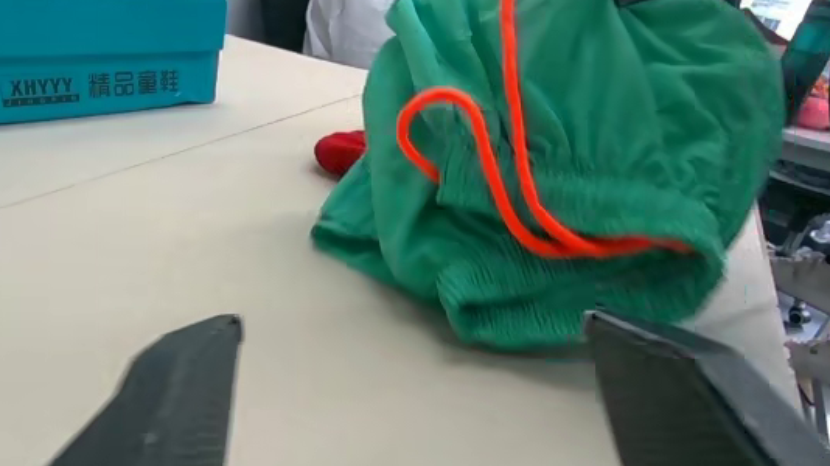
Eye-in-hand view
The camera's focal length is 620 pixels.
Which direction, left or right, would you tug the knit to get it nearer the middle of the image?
Left
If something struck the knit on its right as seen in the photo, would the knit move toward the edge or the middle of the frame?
The middle
